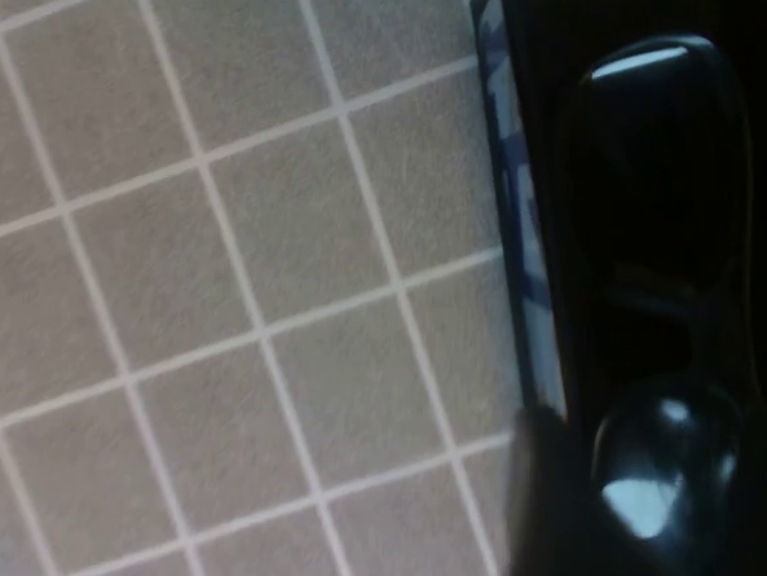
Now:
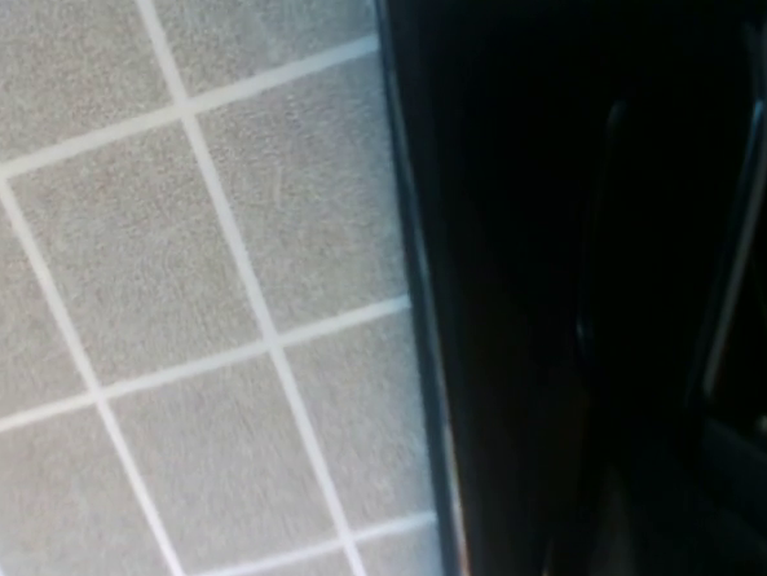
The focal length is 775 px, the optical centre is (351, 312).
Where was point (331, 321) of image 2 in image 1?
[443, 268]
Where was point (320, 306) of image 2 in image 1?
[435, 256]
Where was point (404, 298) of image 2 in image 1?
[498, 248]
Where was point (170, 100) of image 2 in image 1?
[330, 103]
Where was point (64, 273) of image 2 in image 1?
[243, 234]
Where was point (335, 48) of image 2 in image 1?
[449, 65]
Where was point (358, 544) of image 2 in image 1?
[462, 457]
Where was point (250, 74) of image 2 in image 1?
[387, 83]
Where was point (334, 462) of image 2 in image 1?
[445, 385]
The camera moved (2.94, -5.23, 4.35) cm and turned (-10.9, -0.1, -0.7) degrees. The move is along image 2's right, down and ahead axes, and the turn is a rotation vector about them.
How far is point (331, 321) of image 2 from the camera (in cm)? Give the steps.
Match in image 1: (443, 268)
Lens distortion: small
Corrected for the turn = (443, 268) rotated by (10.9, 0.1, 0.7) degrees = (449, 118)
Parallax in y = 118 - 321 = -203 px
Pixels from centre = 118 - 312 = -194 px
Depth = (focal length * move down - pixels from centre * move ahead) / parallax = (775 * (-5.23) - (-194) * 4.35) / (-203) = (-4053.25 - (-843.9)) / (-203) = -3209.35 / (-203) = 15.8 cm
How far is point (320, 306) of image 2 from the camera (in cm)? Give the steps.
Match in image 1: (435, 256)
Lens distortion: small
Corrected for the turn = (435, 256) rotated by (10.9, 0.1, 0.7) degrees = (441, 105)
Parallax in y = 105 - 306 = -201 px
Pixels from centre = 105 - 312 = -207 px
Depth = (focal length * move down - pixels from centre * move ahead) / parallax = (775 * (-5.23) - (-207) * 4.35) / (-201) = (-4053.25 - (-900.45)) / (-201) = -3152.8 / (-201) = 15.7 cm
